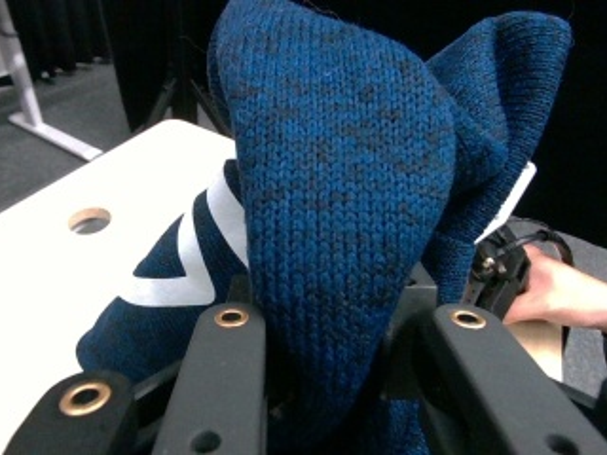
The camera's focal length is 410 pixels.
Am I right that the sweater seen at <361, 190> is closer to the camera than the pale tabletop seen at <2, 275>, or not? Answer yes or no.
Yes
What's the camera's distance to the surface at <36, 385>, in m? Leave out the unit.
0.322
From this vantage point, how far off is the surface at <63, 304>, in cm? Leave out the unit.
38.0
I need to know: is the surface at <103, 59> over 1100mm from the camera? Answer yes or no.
Yes
